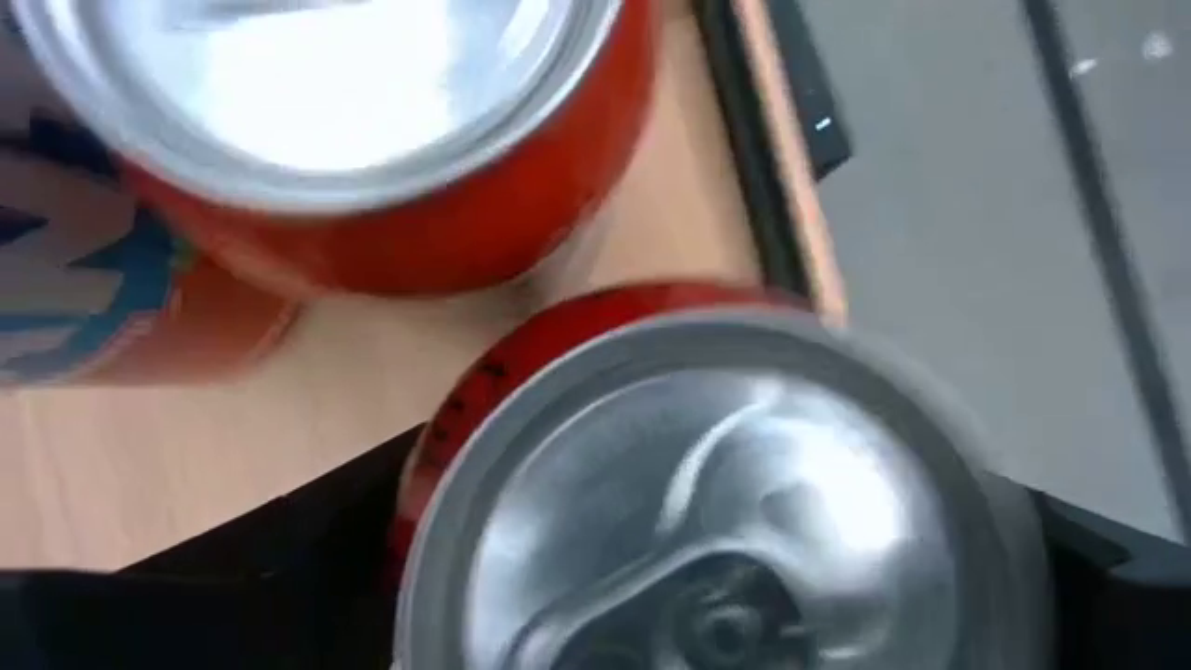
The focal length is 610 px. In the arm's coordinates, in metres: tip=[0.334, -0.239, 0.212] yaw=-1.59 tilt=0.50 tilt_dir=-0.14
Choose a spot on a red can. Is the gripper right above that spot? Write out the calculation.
Red can: pixel (378, 146)
Going straight down, the gripper lands at: (652, 441)
Error right in the image ~ -0.036 m
Error up in the image ~ 0.030 m
Image right, in the arm's axes = (cos(yaw), sin(yaw)) = (cos(-1.59), sin(-1.59)) = (-0.019, -1.000)
Image up, in the arm's axes = (-sin(yaw), cos(yaw)) = (1.000, -0.019)
Move = error right * image right + error up * image up = -0.036 * (-0.019, -1.000) + 0.030 * (1.000, -0.019) = (0.031, 0.035) m
New position = tip + move = (0.334, -0.239) + (0.031, 0.035) = (0.365, -0.204) m
Length of the move = sqrt(0.031**2 + 0.035**2) = 0.047 m
Lined up (within 0.02 m)? 0.047 >= 0.02, so no
